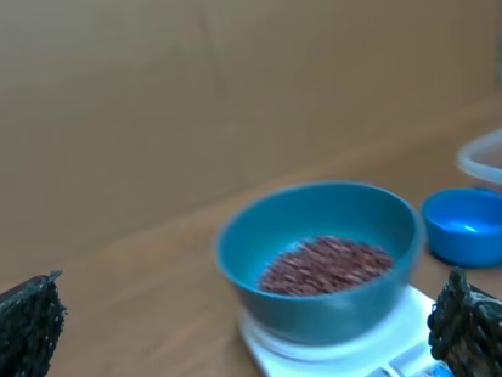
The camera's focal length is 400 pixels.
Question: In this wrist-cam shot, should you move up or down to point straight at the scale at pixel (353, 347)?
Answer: down

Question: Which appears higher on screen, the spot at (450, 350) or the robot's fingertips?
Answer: the robot's fingertips

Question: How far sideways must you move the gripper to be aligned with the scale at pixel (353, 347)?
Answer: 2.9in to the right

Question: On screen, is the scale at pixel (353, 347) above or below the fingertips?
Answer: below

